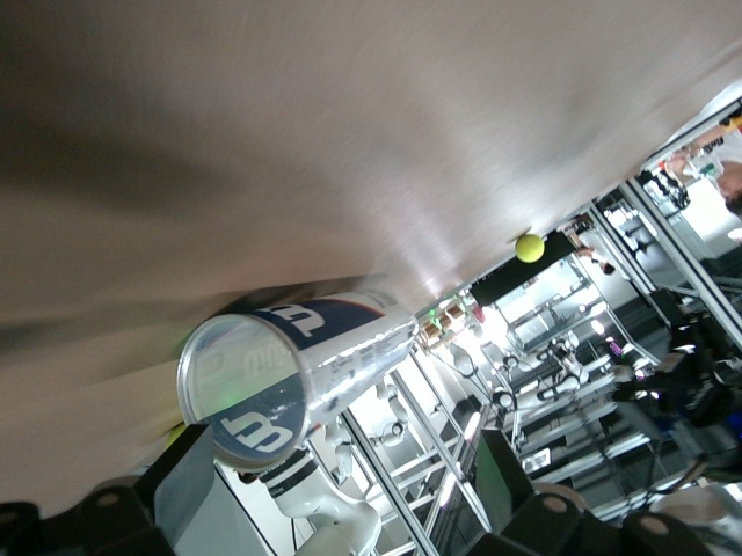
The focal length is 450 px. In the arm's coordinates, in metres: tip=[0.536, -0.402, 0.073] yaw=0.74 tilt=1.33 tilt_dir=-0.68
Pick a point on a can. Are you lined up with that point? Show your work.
Can: at (238, 365)
Spot straight below the gripper: (235, 269)
Gap right in the image ≈ -0.031 m
Gap up in the image ≈ -0.053 m
Image right, in the arm's axes = (cos(yaw), sin(yaw)) = (cos(0.74), sin(0.74)) = (0.738, 0.674)
Image up, in the arm's axes = (-sin(yaw), cos(yaw)) = (-0.674, 0.738)
Move = gap right × image right + gap up × image up = -0.031 × (0.738, 0.674) + (-0.053) × (-0.674, 0.738) = (0.013, -0.060) m
New position = tip + move = (0.536, -0.402) + (0.013, -0.060) = (0.549, -0.462) m
Length of the move = √(0.013² + (-0.060)²) = 0.061 m
Lined up (within 0.02 m)? 0.061 ≥ 0.02, so no
